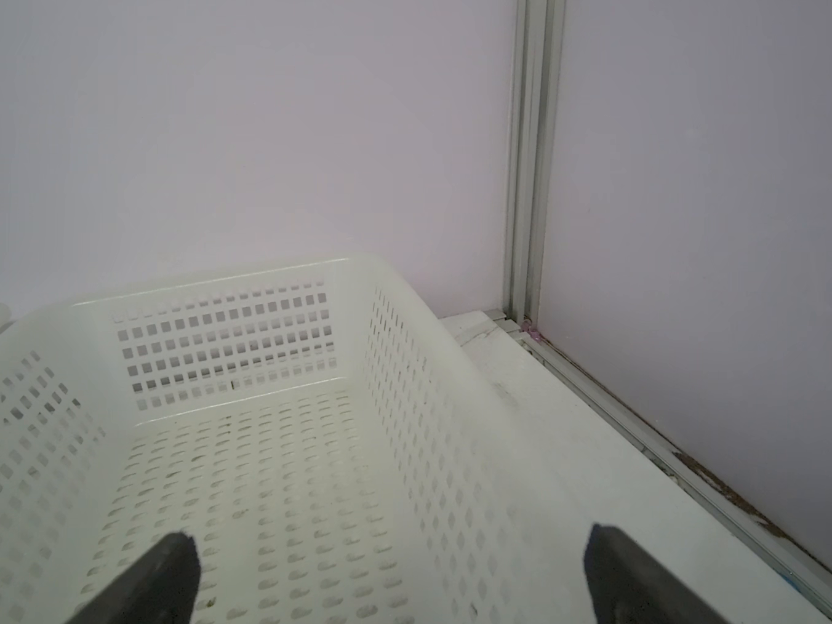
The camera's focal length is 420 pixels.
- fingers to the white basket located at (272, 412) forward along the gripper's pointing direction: 21 cm
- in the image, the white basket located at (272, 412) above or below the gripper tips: above
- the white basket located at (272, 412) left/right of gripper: left
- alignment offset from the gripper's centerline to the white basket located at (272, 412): left 9 cm / down 13 cm
